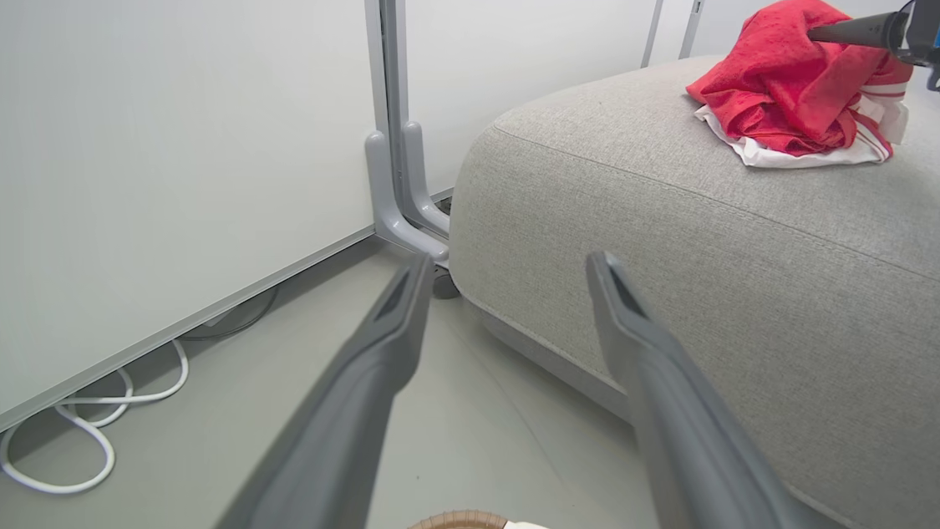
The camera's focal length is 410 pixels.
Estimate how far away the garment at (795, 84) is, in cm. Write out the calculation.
Physical size: about 16.5 cm
Endpoints: (740, 35), (879, 161)
Apparent size = sqrt((879 - 740)^2 + (161 - 35)^2) = 188 px
Distance from the camera = focal length * physical size / apparent size = 410 * 16.5 / 188 = 36.0 cm
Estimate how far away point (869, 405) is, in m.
0.280
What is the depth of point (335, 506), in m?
0.054
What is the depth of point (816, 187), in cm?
31.8
